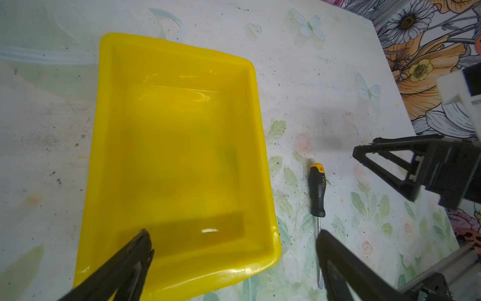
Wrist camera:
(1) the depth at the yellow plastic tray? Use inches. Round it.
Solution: 9 inches
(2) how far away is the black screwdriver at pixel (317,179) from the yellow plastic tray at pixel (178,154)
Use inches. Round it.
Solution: 9 inches
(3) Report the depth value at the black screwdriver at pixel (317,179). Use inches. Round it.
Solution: 12 inches
